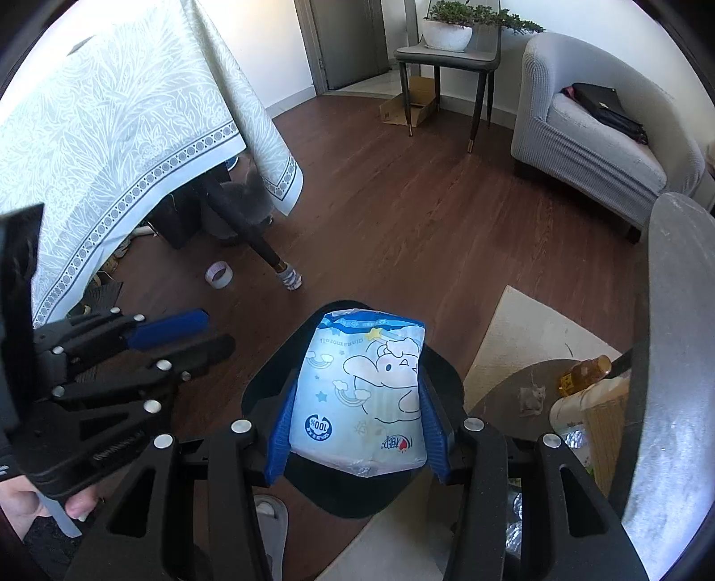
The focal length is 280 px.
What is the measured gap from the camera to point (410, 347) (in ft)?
0.389

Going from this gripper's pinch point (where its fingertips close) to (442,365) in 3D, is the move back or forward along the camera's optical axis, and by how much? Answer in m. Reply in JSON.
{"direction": "forward", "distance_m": 0.169}

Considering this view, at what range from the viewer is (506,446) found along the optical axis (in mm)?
61

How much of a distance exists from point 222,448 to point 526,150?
3.467ft

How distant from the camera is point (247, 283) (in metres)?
0.764

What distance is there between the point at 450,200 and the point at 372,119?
805 millimetres

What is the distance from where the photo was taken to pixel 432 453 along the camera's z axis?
0.260 ft

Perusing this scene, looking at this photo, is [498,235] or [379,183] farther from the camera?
[379,183]

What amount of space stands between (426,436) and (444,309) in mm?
580

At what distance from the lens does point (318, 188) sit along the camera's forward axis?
95.1 centimetres

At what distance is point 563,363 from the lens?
0.393 meters

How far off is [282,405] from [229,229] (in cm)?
85.9

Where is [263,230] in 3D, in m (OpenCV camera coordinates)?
(-0.317, -0.240, 0.872)

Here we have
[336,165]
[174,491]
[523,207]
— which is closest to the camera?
[174,491]

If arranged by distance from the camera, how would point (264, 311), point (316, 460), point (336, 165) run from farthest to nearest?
point (336, 165), point (264, 311), point (316, 460)

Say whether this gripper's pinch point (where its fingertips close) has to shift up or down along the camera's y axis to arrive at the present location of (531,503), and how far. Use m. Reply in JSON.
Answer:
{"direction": "down", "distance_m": 0.020}

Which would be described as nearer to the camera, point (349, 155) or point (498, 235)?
point (498, 235)

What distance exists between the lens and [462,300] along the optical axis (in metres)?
0.642

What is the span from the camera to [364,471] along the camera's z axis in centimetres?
9.3

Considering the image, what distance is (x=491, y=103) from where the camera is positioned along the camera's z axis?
39.10 inches

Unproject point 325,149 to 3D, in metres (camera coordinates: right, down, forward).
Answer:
(-0.145, -0.692, 1.112)

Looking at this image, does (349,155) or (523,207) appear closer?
(523,207)

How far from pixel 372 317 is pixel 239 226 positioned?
1.594 ft

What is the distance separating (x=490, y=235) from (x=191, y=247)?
41.13 inches

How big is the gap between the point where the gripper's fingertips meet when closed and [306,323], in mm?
225

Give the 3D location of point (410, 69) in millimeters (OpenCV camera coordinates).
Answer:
(318, -1380, 1173)

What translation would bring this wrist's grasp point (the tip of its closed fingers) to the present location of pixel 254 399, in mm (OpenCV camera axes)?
(-132, 88, 188)
